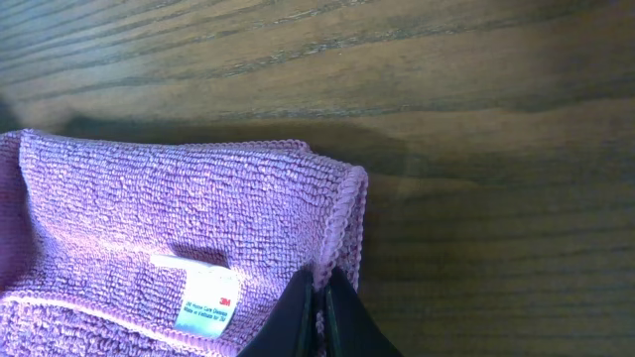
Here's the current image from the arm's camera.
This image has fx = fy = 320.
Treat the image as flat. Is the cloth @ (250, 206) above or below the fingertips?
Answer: Above.
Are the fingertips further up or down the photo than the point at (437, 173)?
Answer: Down.
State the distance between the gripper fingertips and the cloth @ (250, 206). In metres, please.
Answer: Around 0.033 meters.
